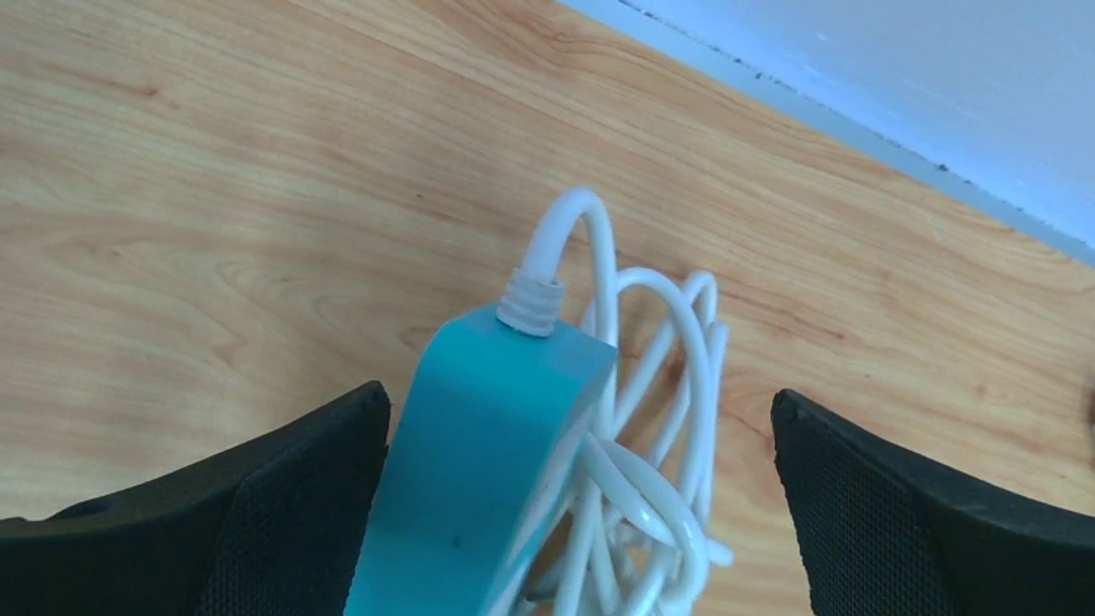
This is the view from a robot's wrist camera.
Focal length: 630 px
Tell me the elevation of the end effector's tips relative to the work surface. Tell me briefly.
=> The tips are 9.5 centimeters up.
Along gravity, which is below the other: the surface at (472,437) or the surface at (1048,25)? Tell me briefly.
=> The surface at (1048,25) is lower.
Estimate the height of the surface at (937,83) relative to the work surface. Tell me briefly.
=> It's 3.7 centimeters up.
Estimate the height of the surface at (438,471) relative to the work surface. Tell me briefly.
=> Its height is 11.1 centimeters.
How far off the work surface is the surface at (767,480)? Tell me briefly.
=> Its height is 0.0 centimeters.
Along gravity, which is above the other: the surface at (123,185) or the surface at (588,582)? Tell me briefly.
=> It's the surface at (588,582).
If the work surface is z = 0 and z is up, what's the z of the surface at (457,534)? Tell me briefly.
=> Its height is 11.1 centimeters.
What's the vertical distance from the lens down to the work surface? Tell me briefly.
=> It's 23.4 centimeters up.
